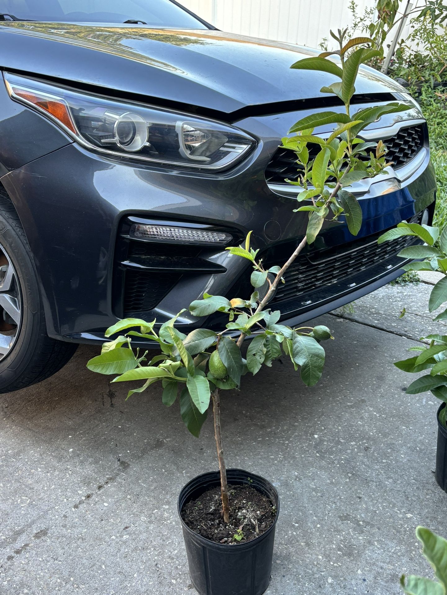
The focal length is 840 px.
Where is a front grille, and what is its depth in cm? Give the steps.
Position in the image: (394, 154)
Edge pixels: (265, 171), (424, 141)
Size in pixels = √((424 - 265)² + (171 - 141)²) = 162 px
Actual size ≈ 53.6 cm
Distance = focal length · actual size / size in pixels = 840 · 53.6 / 162 = 277.9 cm
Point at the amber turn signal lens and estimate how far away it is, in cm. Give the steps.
Position in the image: (48, 107)
Edge pixels: (14, 87), (77, 131)
Size in pixels = √((77 - 14)² + (131 - 87)²) = 77 px
Actual size ≈ 20.2 cm
Distance = focal length · actual size / size in pixels = 840 · 20.2 / 77 = 220.4 cm
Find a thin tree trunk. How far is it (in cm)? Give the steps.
Position in the image: (220, 457)
Edge pixels: (214, 390), (226, 521)
Size in pixels = √((226 - 214)² + (521 - 390)²) = 132 px
Actual size ≈ 31.4 cm
Distance = focal length · actual size / size in pixels = 840 · 31.4 / 132 = 199.8 cm
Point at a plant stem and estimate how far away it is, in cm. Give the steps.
Position in the image: (282, 272)
Edge pixels: (237, 345), (340, 183)
Size in pixels = √((340 - 237)² + (345 - 183)²) = 192 px
Actual size ≈ 43.4 cm
Distance = focal length · actual size / size in pixels = 840 · 43.4 / 192 = 189.9 cm
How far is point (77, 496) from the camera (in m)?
2.306
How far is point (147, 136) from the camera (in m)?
2.196
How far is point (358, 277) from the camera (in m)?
2.736
